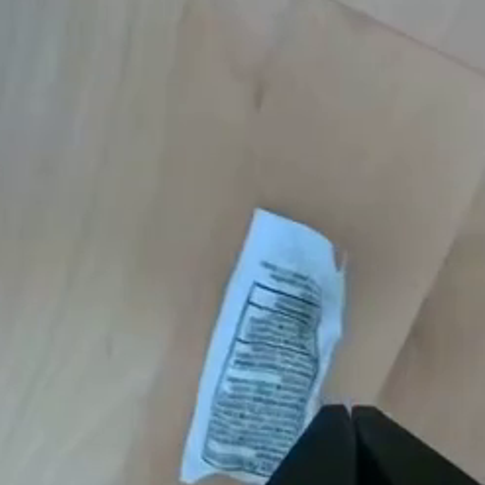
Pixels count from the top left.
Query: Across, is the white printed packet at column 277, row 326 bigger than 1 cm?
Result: yes
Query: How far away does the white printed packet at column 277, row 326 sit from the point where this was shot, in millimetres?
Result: 126
